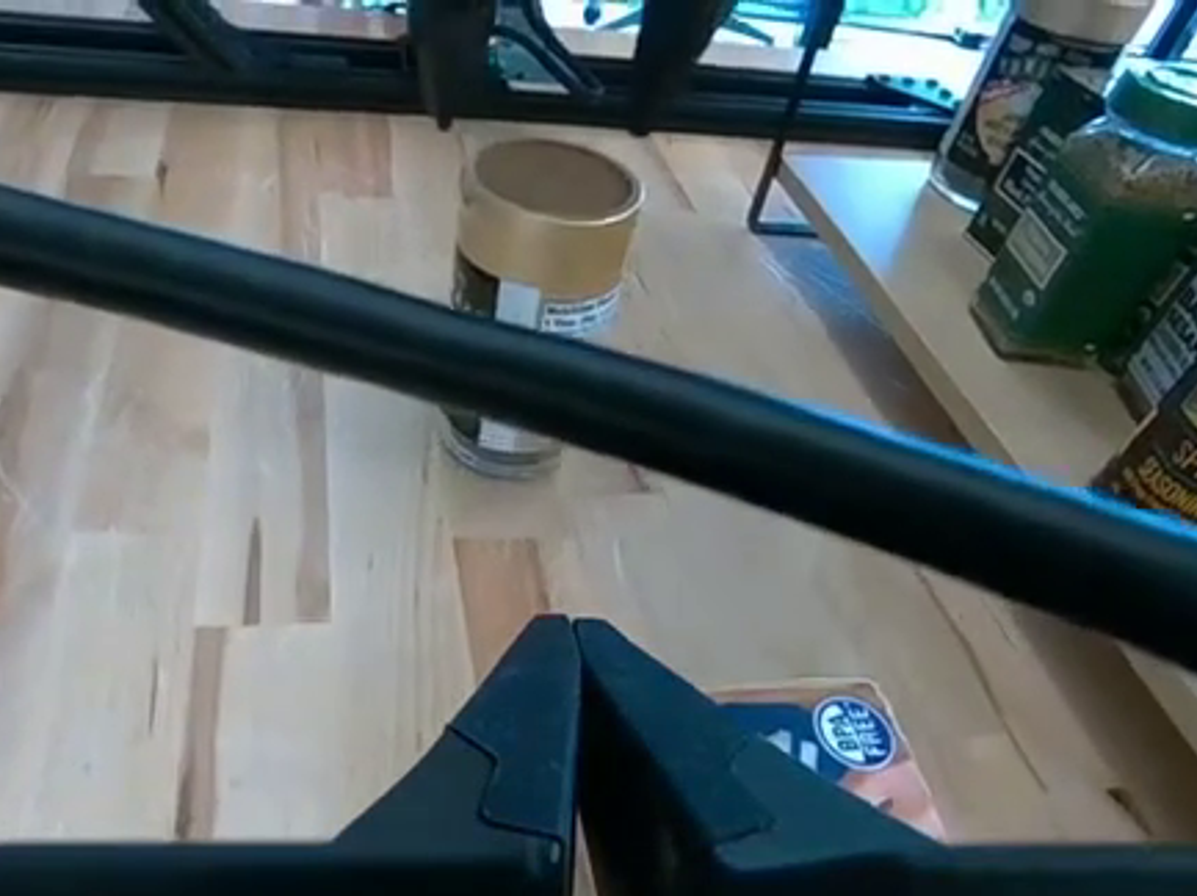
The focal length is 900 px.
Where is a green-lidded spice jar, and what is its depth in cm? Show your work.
Pixel: (1115, 211)
Opposite edges: (1048, 174), (1179, 252)
Size in pixels = sqrt((1179 - 1048)^2 + (252 - 174)^2) = 152 px
Real size ≈ 5.4 cm
Depth = focal length * real size / size in pixels = 900 * 5.4 / 152 = 32.0 cm
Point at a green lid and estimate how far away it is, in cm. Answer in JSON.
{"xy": [1181, 100], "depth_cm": 30.8}
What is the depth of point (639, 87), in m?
0.288
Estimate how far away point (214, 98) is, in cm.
55.1
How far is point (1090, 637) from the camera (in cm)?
33.0
